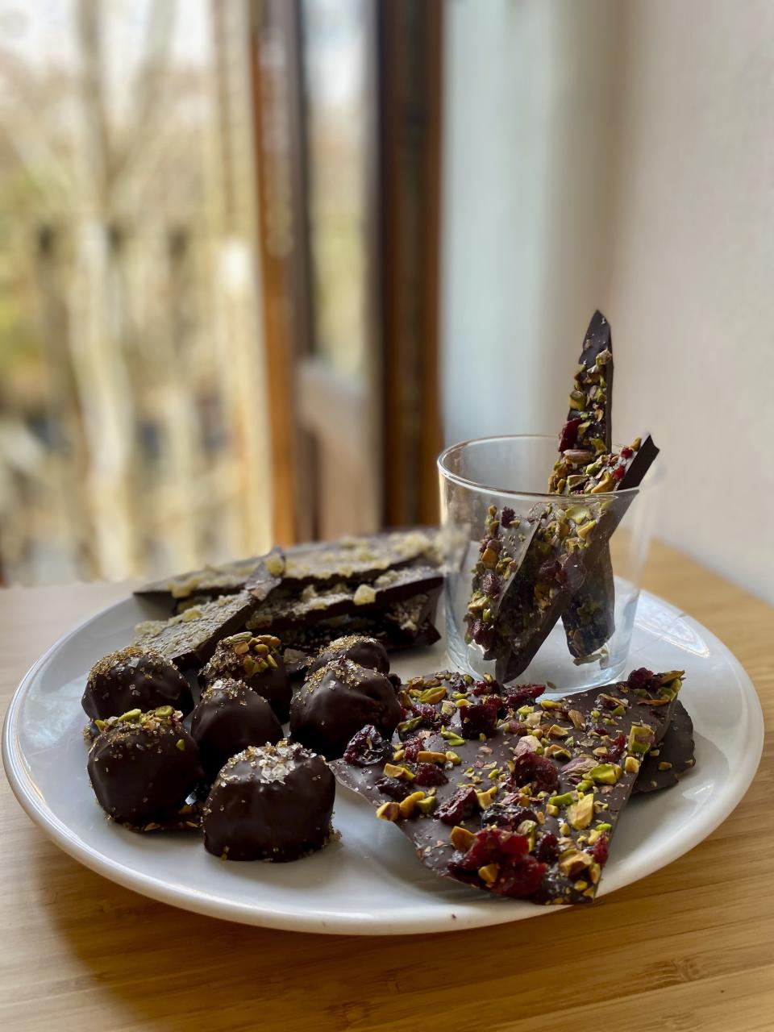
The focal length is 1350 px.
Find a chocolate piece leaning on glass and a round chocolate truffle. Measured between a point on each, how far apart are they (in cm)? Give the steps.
Chocolate piece leaning on glass: pixel (514, 780), depth: about 34.3 cm
Round chocolate truffle: pixel (269, 804), depth: about 32.8 cm
Offset in the image plane: about 6.1 cm
Depth offset = 34.3 - 32.8 = 1.5 cm
Distance = sqrt(offset in the image plane^2 + depth offset^2) = sqrt(6.1^2 + 1.5^2) = 6.3 cm
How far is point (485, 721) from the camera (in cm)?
36.5
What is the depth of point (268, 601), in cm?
46.1
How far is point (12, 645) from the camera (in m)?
0.483
